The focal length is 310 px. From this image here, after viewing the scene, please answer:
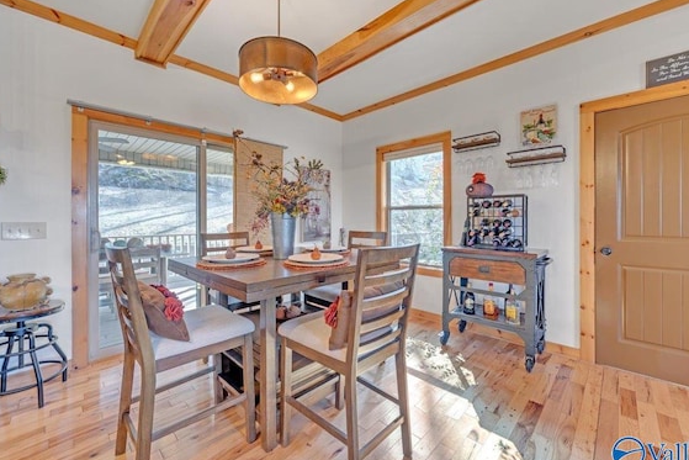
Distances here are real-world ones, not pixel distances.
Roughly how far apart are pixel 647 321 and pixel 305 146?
3672mm

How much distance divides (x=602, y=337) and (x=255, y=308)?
2.68m

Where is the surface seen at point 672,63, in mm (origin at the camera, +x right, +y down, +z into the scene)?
(2286, -1164, 2095)

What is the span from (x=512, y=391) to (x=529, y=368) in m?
0.38

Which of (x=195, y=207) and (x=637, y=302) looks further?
(x=195, y=207)

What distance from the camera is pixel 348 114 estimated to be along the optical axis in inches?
169

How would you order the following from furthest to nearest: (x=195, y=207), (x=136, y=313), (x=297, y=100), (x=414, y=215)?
(x=414, y=215)
(x=195, y=207)
(x=297, y=100)
(x=136, y=313)

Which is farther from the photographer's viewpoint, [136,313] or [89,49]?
[89,49]

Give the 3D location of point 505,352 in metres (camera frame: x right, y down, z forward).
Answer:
(1.39, 1.04, 2.69)

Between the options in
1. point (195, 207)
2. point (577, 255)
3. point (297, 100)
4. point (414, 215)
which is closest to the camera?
point (297, 100)

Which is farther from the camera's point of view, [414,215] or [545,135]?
[414,215]

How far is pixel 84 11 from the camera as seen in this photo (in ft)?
7.30

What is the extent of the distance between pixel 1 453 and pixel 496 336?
11.3 ft

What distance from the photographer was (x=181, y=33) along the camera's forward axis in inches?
89.7

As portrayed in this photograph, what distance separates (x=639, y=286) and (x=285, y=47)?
295 centimetres

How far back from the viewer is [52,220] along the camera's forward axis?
2292mm

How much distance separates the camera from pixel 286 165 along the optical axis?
12.4 ft

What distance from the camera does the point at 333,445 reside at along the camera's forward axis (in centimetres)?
161

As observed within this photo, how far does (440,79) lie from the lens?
10.8 feet

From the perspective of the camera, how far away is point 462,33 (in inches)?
97.4

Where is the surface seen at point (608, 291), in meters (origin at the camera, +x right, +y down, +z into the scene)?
(2.06, 0.48, 2.42)

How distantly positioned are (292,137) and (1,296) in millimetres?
2888

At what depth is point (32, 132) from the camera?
2.20 metres
